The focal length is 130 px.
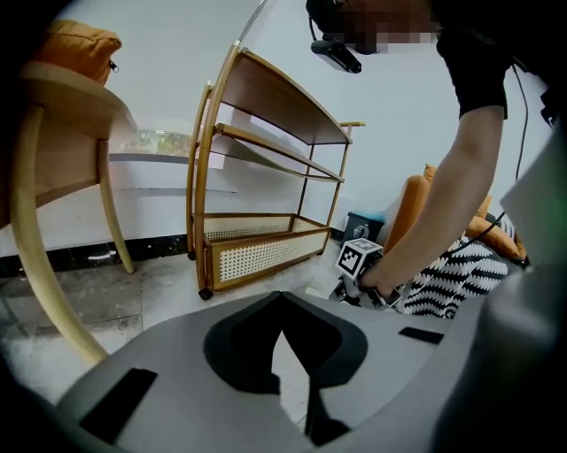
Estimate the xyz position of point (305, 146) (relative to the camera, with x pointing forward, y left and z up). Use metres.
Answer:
(0.833, -0.156, 0.560)

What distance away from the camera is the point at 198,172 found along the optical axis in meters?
0.247

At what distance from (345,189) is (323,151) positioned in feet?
1.282

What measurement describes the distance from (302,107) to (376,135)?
3.220 ft

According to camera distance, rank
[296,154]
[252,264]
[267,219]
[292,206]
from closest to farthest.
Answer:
[296,154]
[252,264]
[267,219]
[292,206]

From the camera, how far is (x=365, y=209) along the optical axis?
3.376 feet

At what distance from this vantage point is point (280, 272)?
57.0 cm

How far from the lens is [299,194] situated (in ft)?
3.126

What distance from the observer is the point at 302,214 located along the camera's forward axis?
42.77 inches

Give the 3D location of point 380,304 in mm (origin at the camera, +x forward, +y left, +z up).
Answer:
(211, -197, -156)

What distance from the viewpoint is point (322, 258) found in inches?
30.75

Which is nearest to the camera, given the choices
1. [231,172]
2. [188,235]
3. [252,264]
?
[252,264]

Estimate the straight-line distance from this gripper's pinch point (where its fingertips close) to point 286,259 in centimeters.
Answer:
44.2

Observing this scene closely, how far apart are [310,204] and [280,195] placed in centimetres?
38.6

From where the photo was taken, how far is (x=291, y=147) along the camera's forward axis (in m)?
0.756

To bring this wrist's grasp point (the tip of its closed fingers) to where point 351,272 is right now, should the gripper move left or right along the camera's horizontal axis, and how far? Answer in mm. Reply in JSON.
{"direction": "right", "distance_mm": 133}

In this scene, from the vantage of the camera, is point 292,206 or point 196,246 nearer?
point 196,246

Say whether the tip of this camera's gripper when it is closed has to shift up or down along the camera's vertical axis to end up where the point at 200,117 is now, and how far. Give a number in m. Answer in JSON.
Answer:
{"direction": "up", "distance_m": 0.439}

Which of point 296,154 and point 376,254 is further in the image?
point 296,154

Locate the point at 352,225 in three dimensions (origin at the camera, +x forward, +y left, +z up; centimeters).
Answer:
(93.1, -52.0, 1.5)

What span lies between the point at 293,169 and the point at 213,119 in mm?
662

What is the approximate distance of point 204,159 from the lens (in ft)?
0.787

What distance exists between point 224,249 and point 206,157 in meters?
0.227

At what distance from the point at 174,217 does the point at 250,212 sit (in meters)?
0.357

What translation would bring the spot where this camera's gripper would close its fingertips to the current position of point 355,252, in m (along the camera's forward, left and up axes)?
(0.135, -0.138, 0.003)

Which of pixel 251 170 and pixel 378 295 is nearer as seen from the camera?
pixel 378 295

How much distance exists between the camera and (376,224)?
0.831 m
